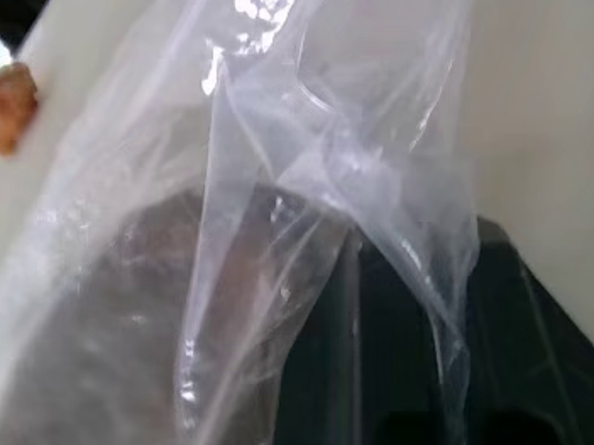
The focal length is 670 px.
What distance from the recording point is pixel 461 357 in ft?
0.20

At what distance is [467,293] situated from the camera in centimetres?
6.7

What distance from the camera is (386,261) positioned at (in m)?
0.07

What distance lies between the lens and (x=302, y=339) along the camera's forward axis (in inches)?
2.62

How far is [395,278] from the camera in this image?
2.70 inches

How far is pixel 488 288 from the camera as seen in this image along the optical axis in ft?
0.22

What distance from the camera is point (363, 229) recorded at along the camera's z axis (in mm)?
76
